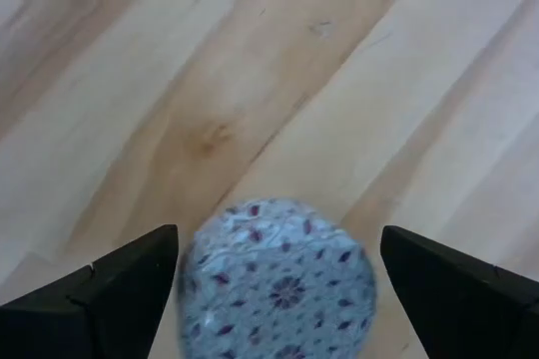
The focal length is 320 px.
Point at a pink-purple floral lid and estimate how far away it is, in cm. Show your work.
Location: (276, 288)
Edge pixels: (180, 278), (373, 278)
Apparent size = 373 - 180 = 193 px
Real size: about 5.9 cm
Distance = focal length * real size / apparent size = 320 * 5.9 / 193 = 9.8 cm
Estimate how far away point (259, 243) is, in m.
0.089
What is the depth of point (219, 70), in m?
0.109
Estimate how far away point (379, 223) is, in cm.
14.2
